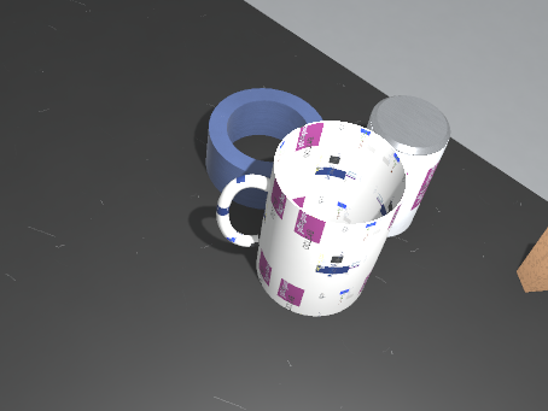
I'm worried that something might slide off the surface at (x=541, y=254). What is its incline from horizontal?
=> 90 degrees
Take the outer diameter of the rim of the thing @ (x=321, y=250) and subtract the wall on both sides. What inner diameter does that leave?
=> 9.7 cm
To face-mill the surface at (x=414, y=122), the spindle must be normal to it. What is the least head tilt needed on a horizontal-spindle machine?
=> 90 degrees
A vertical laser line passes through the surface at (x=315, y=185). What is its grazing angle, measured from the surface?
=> 1 degree
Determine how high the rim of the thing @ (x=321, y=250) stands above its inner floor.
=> 12.8 cm
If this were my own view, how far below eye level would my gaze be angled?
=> 52 degrees
